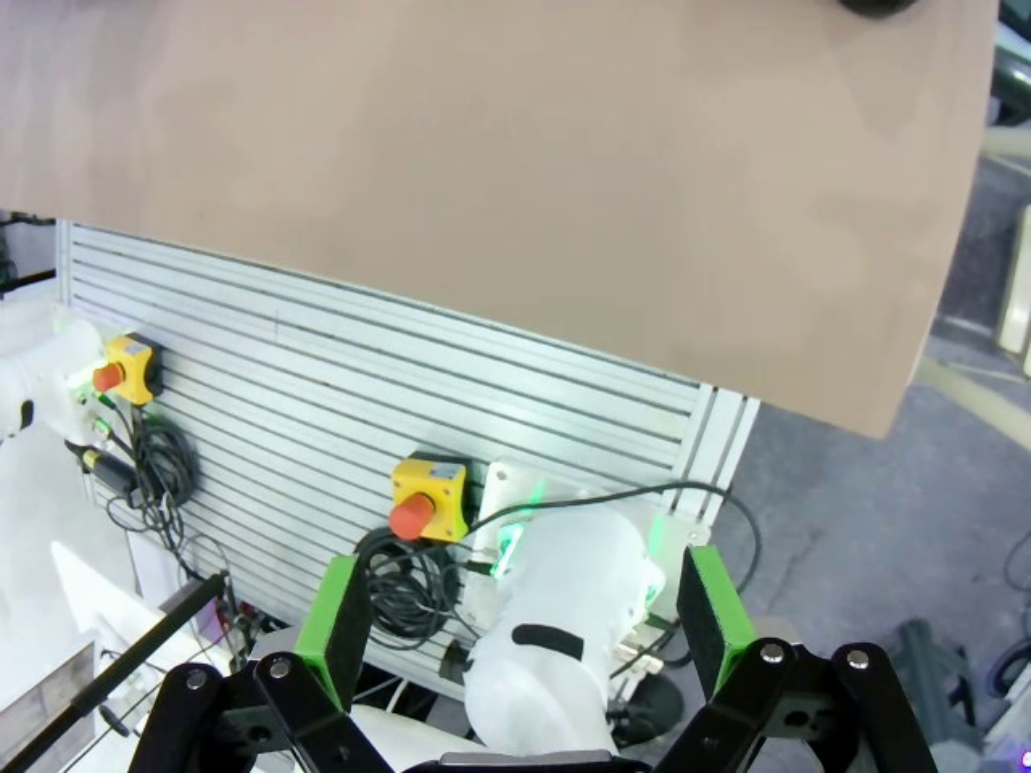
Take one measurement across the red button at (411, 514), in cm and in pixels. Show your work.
Physical span ~ 5.1 cm
Edge pixels: (398, 536), (424, 494)
Apparent span = sqrt((424 - 398)**2 + (536 - 494)**2) = 49 px
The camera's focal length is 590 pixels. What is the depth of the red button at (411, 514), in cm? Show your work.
Depth = focal length * physical span / apparent span = 590 * 5.1 / 49 = 61.4 cm
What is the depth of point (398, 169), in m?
0.405
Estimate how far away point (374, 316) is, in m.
0.609
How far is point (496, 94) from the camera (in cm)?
36.6
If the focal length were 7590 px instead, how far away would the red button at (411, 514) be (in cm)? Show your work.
Depth = focal length * physical span / apparent span = 7590 * 5.1 / 49 = 790.0 cm
